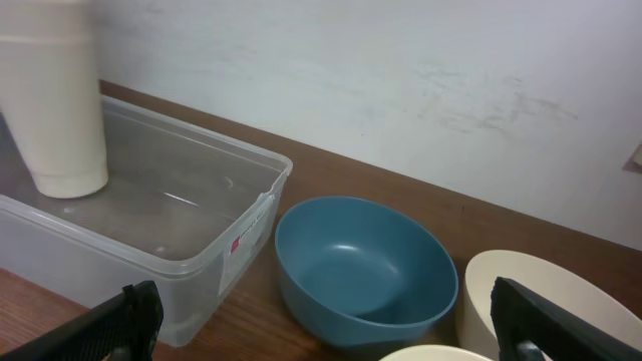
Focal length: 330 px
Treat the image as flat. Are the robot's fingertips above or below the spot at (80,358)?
In the image, the robot's fingertips are above the spot at (80,358).
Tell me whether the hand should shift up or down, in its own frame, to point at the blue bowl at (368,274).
Move the gripper down.
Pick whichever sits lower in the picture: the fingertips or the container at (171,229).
The fingertips are lower in the picture.
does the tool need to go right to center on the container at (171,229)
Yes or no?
no
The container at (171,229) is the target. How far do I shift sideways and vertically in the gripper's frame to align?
Go 6.5in left and 5.0in down.
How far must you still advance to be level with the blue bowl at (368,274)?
Something like 8.3in.
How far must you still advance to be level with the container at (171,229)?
Still 9.0in.
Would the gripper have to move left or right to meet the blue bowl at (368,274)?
The blue bowl at (368,274)? right.
